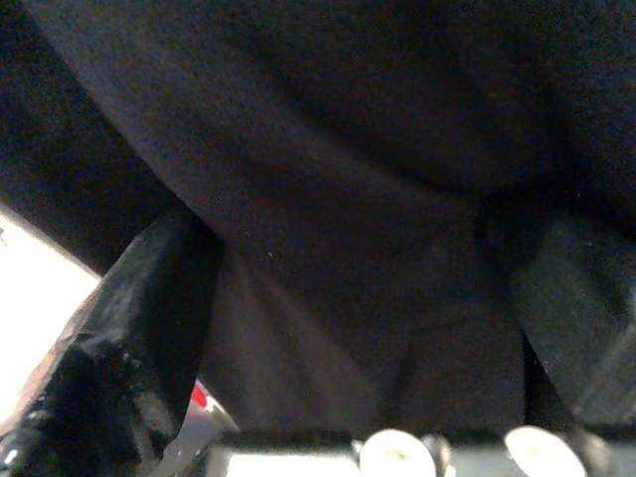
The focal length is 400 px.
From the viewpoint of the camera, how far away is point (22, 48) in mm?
69

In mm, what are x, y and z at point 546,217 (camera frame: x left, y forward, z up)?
(-42, 74, 3)

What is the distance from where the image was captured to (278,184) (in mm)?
69

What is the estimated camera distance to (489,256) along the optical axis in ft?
0.286

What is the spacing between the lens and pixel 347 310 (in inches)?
4.02

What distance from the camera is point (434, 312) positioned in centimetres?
10.4

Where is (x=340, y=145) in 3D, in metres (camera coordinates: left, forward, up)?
(-0.003, 0.066, 0.014)

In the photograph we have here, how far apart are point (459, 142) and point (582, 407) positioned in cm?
4.7

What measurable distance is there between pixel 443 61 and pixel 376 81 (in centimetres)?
1.1

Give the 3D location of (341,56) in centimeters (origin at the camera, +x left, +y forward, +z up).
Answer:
(-0.3, 5.7, 2.5)

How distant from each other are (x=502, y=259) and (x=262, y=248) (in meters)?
0.048

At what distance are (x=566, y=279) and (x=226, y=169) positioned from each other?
0.058 m

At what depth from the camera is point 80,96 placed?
7.1cm

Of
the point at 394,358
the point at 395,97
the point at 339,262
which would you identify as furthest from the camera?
the point at 394,358

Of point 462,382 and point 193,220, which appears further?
point 462,382

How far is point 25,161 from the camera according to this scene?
0.073m

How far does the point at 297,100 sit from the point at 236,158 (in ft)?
0.044

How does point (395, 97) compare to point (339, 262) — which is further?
point (339, 262)

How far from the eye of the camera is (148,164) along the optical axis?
7.0 centimetres

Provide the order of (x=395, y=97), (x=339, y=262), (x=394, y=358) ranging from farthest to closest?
(x=394, y=358), (x=339, y=262), (x=395, y=97)

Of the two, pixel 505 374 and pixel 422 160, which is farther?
pixel 505 374

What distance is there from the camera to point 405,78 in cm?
6.1

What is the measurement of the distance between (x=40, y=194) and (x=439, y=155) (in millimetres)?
74
